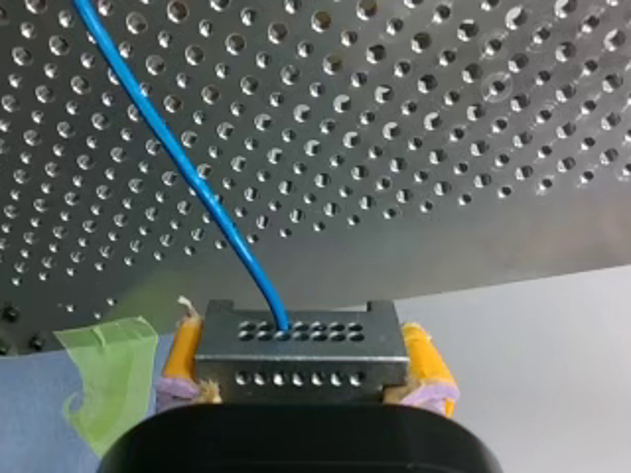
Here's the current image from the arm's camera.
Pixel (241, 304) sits 0.382 m from the camera.
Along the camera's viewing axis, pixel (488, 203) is 0.323 m out.
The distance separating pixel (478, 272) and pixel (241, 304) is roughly 0.148 m.
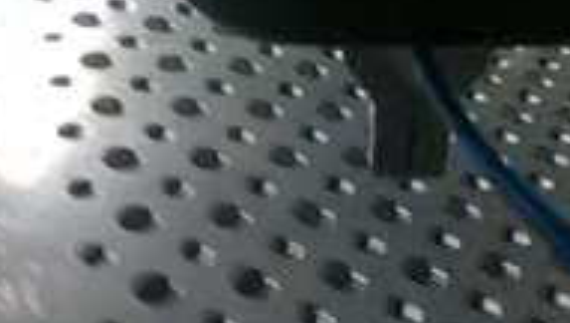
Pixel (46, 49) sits 0.236 m from the camera.
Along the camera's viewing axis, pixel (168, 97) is 0.232 m out.
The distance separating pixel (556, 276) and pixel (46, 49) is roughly 0.139 m.
